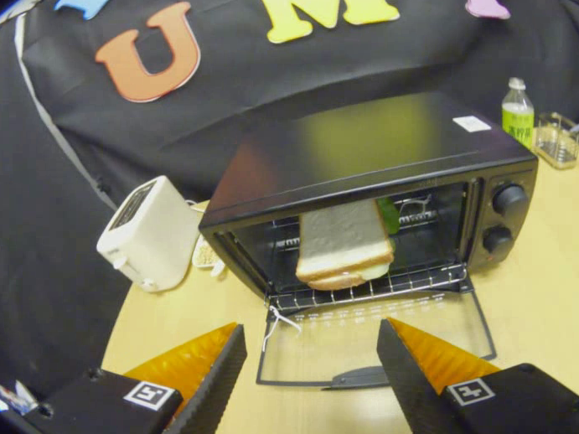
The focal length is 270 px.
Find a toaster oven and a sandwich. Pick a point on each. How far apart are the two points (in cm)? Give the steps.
Toaster oven: at (410, 152), depth ≈ 23.0 cm
Sandwich: at (347, 248), depth ≈ 27.0 cm
Difference in the image plane ≈ 11.8 cm
Depth difference = 27.0 - 23.0 = 4.0 cm
Distance = √(difference in the image plane² + depth difference²) = √(11.8² + 4.0²) = 12.5 cm
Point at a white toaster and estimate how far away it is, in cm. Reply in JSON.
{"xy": [149, 235], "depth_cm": 41.6}
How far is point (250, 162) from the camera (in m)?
0.30
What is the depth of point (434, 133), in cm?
24.5
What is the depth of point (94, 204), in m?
0.66
